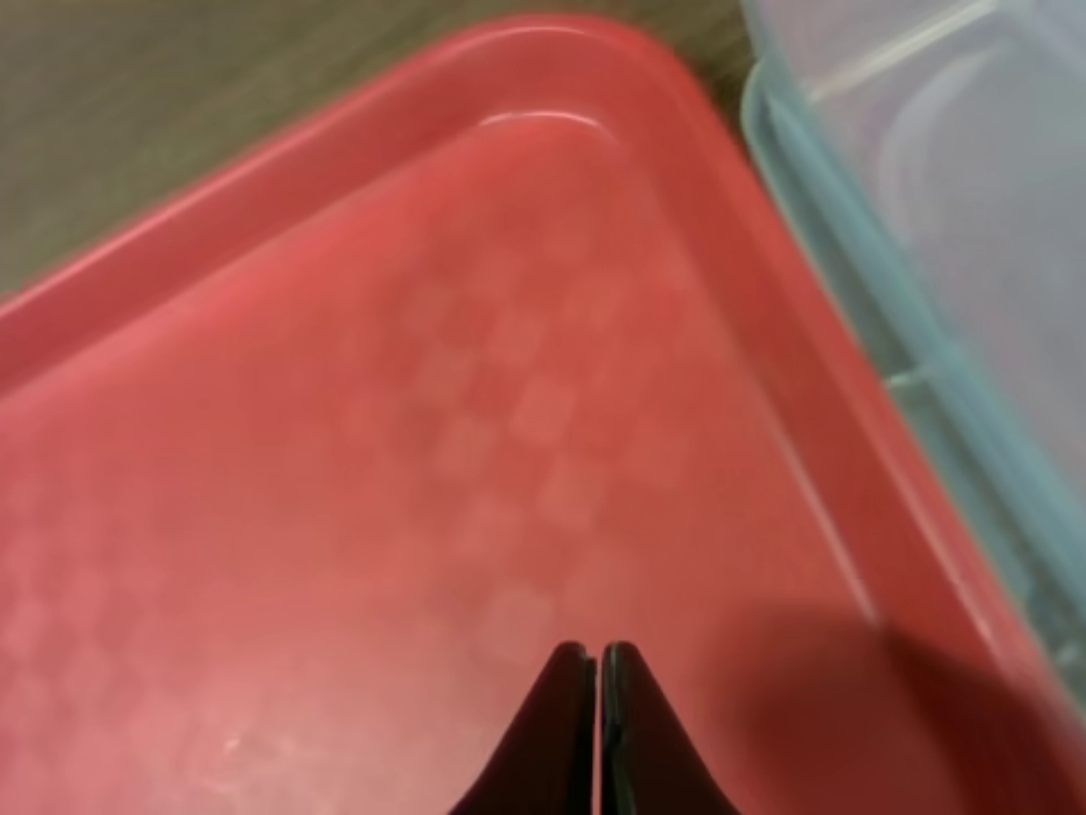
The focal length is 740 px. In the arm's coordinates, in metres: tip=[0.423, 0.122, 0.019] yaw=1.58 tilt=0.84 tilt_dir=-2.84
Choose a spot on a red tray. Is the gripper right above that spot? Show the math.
Red tray: pixel (437, 415)
Spot straight below the gripper: (645, 677)
Offset right in the image ≈ -0.043 m
Offset up in the image ≈ 0.050 m
Image right, in the arm's axes = (cos(yaw), sin(yaw)) = (cos(1.58), sin(1.58)) = (-0.009, 1.000)
Image up, in the arm's axes = (-sin(yaw), cos(yaw)) = (-1.000, -0.009)
Move = offset right × image right + offset up × image up = -0.043 × (-0.009, 1.000) + 0.050 × (-1.000, -0.009) = (-0.050, -0.043) m
Target = tip + move = (0.423, 0.122) + (-0.050, -0.043) = (0.373, 0.079) m
Distance to move = √((-0.050)² + (-0.043)²) = 0.066 m
Lined up (within 0.02 m)? 0.066 ≥ 0.02, so no
